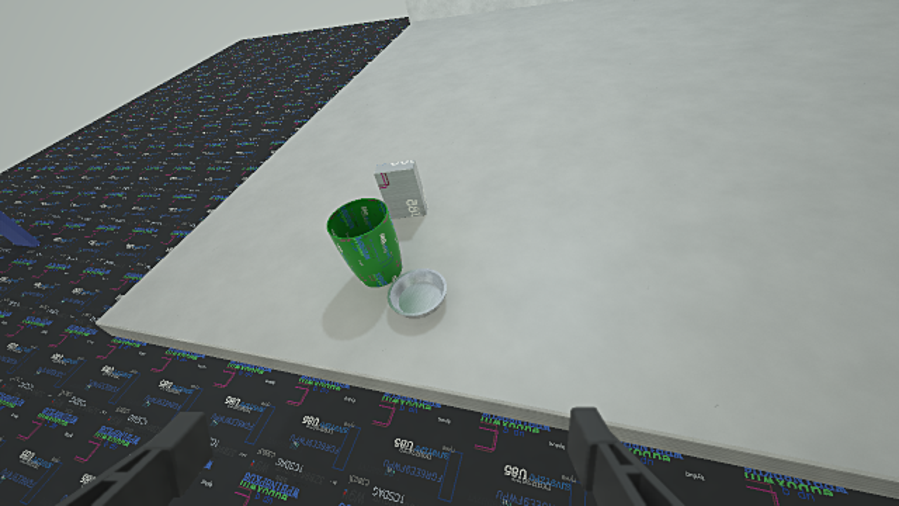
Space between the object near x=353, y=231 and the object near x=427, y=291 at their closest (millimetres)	12 millimetres
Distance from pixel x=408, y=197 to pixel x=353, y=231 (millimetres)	89 millimetres
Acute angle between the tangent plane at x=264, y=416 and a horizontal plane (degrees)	0 degrees
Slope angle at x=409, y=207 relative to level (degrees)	90 degrees
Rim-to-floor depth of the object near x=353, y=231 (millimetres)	78 millimetres
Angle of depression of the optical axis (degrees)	43 degrees
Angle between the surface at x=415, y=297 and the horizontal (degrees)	0 degrees
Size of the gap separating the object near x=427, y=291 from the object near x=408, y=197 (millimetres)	110 millimetres
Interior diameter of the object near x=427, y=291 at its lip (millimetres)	56 millimetres
